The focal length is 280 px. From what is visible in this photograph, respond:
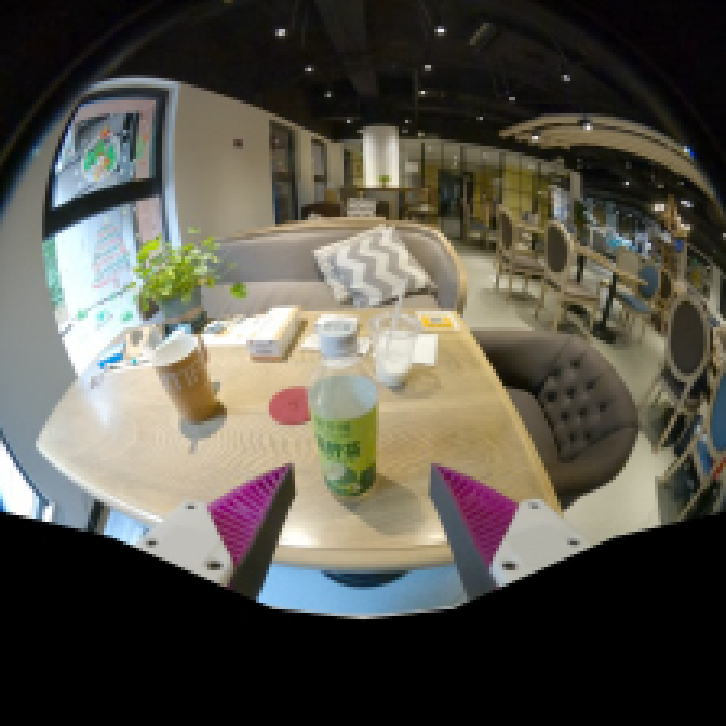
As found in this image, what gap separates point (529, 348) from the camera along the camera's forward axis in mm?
809

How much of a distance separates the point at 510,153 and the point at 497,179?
32.03 inches

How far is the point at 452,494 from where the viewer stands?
112mm

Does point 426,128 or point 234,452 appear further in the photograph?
point 426,128

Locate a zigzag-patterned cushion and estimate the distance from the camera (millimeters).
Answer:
[371,267], 1304 millimeters

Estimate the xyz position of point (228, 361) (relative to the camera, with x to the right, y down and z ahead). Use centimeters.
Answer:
(-29.9, 0.0, 57.1)

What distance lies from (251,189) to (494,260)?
3.861 m

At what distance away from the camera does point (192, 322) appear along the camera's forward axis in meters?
0.687

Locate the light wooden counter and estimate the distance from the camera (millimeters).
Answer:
[147,429], 391 millimeters

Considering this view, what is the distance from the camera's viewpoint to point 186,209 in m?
1.625

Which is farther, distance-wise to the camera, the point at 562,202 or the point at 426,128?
the point at 562,202

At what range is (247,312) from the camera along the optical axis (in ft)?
4.263

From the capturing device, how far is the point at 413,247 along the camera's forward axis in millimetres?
1423

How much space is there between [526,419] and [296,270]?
4.585ft

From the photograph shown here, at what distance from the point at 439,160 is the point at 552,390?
6134mm

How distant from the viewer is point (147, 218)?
1.340 meters

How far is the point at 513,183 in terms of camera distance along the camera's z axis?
15.471 ft

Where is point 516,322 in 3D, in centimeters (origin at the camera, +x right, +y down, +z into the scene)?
(139.4, -35.7, 231.6)
